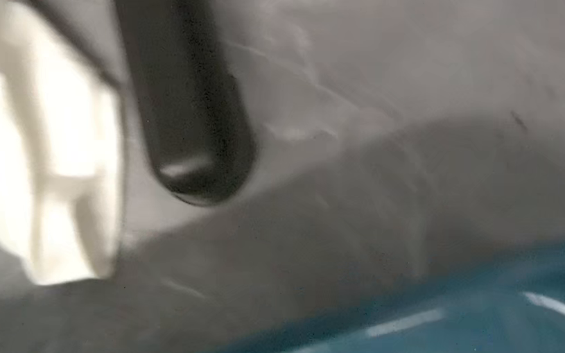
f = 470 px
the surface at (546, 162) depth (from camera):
18.5 cm
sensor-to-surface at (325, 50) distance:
19.2 cm
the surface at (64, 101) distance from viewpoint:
18.3 cm
